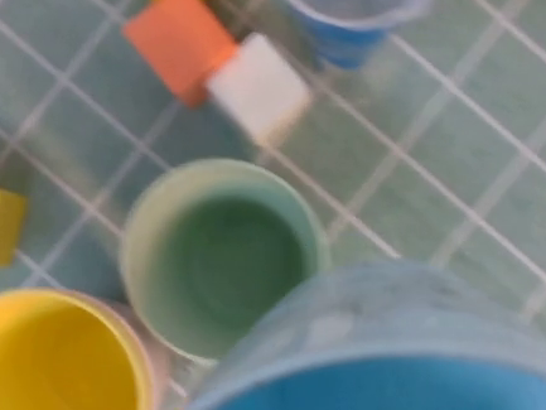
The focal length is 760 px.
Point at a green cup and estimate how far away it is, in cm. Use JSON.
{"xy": [221, 237], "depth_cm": 37.2}
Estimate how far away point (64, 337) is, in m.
0.358
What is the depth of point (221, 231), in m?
0.371
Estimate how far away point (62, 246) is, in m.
0.375
